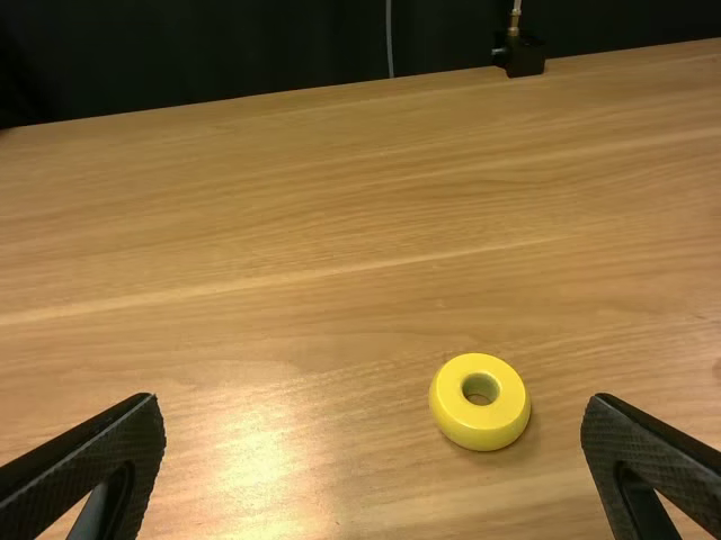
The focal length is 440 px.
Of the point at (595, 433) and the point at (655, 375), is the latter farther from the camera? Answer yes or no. Yes
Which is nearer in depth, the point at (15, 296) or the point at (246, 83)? point at (15, 296)
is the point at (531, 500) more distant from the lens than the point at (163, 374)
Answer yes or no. No
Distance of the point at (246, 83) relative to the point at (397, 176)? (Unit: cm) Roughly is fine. 30
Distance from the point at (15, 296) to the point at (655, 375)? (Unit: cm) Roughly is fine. 42
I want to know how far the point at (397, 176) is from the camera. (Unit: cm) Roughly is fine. 40
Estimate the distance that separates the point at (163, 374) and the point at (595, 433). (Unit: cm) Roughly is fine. 24
